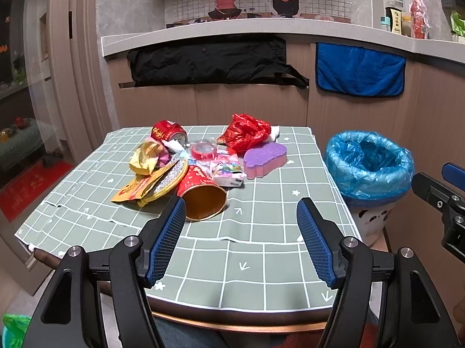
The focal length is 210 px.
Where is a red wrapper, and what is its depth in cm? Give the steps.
Pixel: (246, 131)
Edge pixels: (234, 150), (255, 119)
Size in pixels = √((255 - 234)² + (150 - 119)²) = 37 px
True size ≈ 7.9 cm
Distance from the camera = focal length · true size / size in pixels = 210 · 7.9 / 37 = 44.8 cm
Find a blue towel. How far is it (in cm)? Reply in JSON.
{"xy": [351, 70], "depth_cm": 60.6}
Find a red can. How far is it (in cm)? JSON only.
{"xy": [165, 130], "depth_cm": 49.3}
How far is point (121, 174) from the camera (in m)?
0.413
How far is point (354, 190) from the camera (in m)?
0.397
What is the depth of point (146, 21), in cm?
104.5
